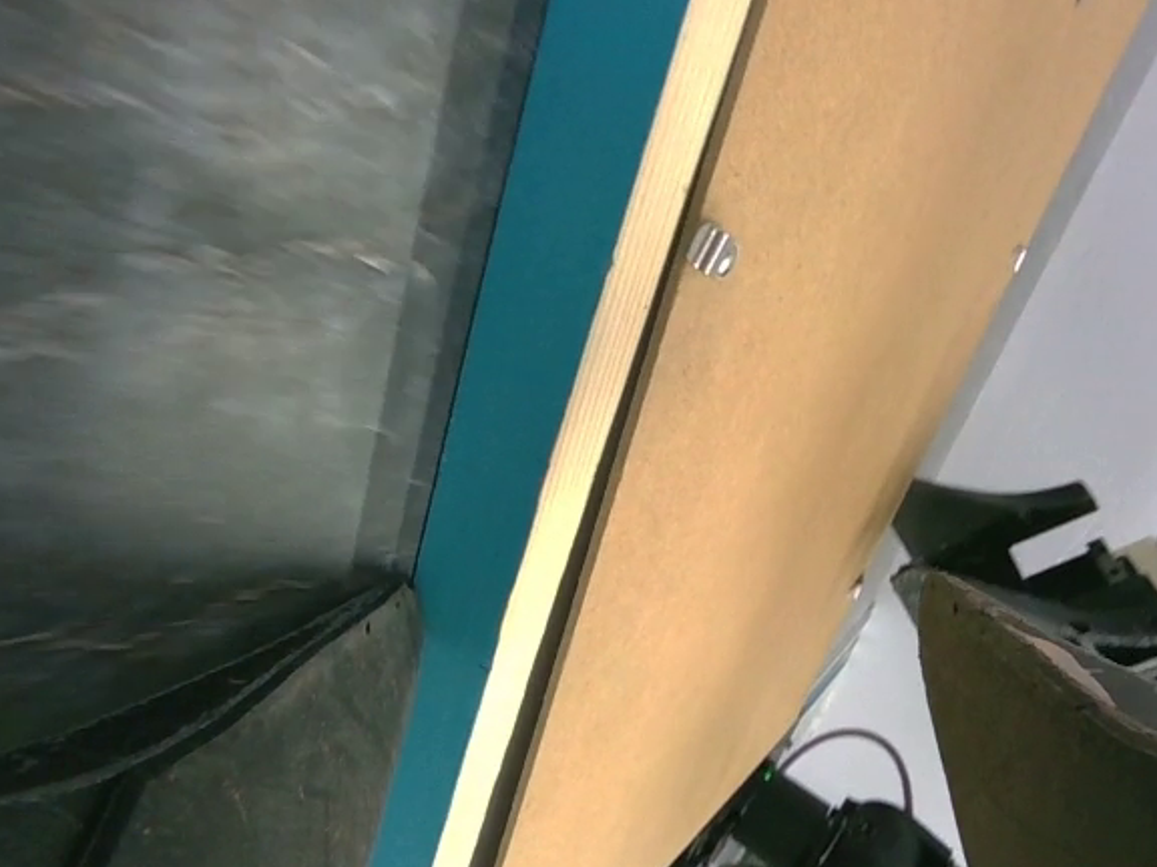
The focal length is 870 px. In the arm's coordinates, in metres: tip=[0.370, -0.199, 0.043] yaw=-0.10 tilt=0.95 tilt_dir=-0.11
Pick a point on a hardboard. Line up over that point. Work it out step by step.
Hardboard: pixel (910, 107)
Spot straight below the gripper: (574, 536)
Error right in the image ≈ 0.135 m
Error up in the image ≈ 0.022 m
Image right, in the arm's axes = (cos(yaw), sin(yaw)) = (cos(-0.10), sin(-0.10)) = (0.995, -0.100)
Image up, in the arm's axes = (-sin(yaw), cos(yaw)) = (0.100, 0.995)
Move = error right × image right + error up × image up = 0.135 × (0.995, -0.100) + 0.022 × (0.100, 0.995) = (0.137, 0.008) m
Goal = tip + move = (0.370, -0.199) + (0.137, 0.008) = (0.507, -0.191) m
Distance to move = √(0.137² + 0.008²) = 0.137 m
Lined up before the move (within 0.02 m)? 0.137 ≥ 0.02, so no
